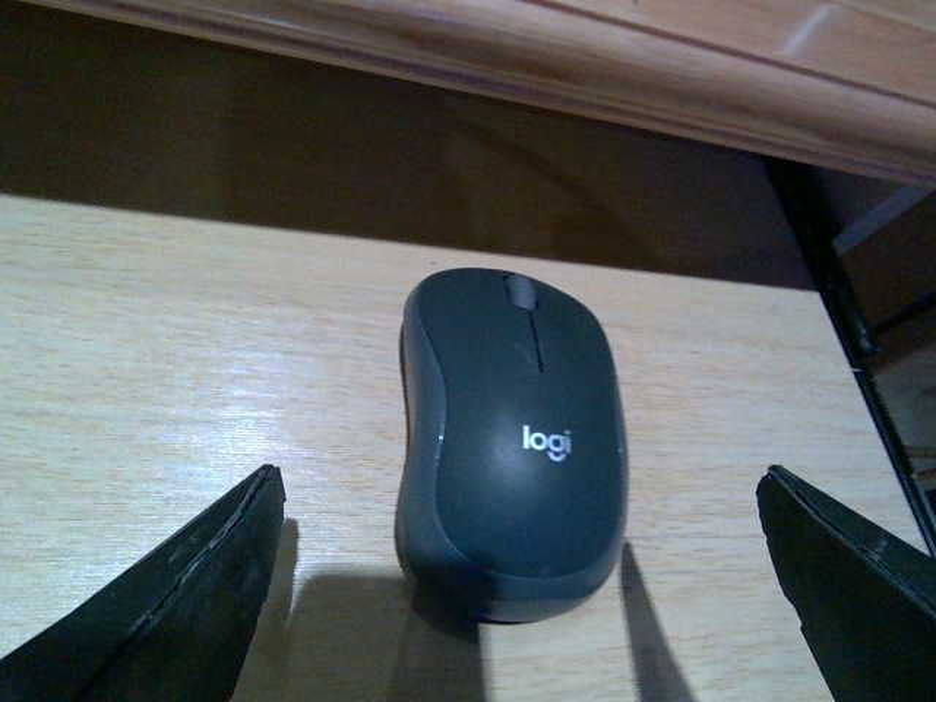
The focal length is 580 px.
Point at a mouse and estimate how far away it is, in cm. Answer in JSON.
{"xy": [514, 440], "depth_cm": 12.1}
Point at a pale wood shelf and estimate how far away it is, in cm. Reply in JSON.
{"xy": [146, 337], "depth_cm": 14.3}
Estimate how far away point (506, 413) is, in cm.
12.5
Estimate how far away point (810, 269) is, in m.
0.23
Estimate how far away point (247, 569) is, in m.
0.09
